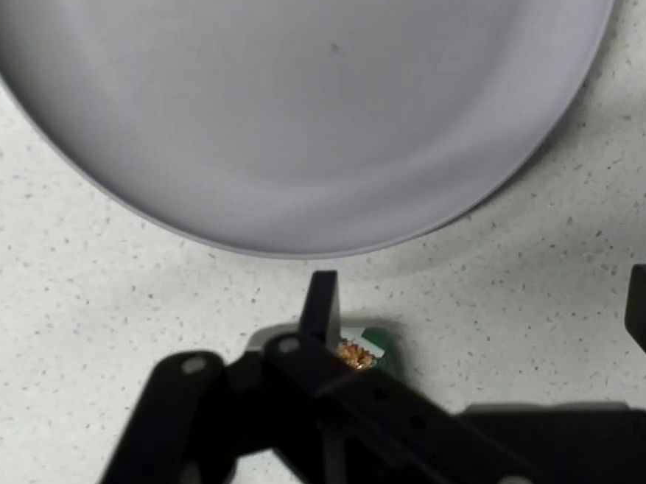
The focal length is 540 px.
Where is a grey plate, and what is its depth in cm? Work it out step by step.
Position in the image: (304, 107)
Edge pixels: (28, 113), (562, 113)
Size in pixels = 562 − 28 = 534 px
Real size ≈ 22.8 cm
Distance from the camera = focal length × real size ÷ size in pixels = 540 × 22.8 ÷ 534 = 23.1 cm
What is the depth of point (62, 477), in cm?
30.5
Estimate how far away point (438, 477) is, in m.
0.073
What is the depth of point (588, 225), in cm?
26.2
